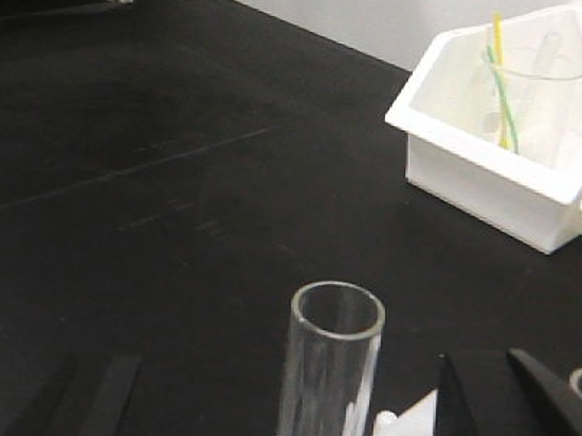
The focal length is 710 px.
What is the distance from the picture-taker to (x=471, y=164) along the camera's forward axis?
1.679 feet

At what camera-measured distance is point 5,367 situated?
0.39m

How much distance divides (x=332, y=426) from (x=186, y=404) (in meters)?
0.24

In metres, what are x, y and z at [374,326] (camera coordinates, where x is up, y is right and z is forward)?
(-0.021, 0.016, 0.142)

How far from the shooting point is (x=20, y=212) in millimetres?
517

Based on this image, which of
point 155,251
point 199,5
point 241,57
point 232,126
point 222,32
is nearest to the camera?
point 155,251

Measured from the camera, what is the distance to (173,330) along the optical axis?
1.389 feet

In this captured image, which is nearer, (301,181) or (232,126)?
(301,181)

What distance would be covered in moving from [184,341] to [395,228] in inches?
8.04

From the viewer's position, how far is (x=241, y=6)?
1.01 metres

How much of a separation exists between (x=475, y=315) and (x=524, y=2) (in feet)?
1.21

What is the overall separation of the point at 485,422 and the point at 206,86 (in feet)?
2.33

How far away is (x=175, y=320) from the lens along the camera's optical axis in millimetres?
431

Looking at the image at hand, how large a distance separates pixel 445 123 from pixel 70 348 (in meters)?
0.33

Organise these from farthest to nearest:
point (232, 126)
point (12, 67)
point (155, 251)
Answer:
point (12, 67) > point (232, 126) > point (155, 251)

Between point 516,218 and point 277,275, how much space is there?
0.567 feet

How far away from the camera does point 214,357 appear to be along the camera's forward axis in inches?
16.06

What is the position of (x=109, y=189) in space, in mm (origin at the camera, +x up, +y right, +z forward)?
(22, -141, 559)

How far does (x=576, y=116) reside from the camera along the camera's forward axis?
0.64 metres

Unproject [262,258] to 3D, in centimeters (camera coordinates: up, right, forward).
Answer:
(-2.8, -2.0, 49.8)

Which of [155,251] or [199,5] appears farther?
[199,5]

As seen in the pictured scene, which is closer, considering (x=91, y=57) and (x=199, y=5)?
(x=91, y=57)

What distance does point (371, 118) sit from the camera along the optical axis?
2.396 feet
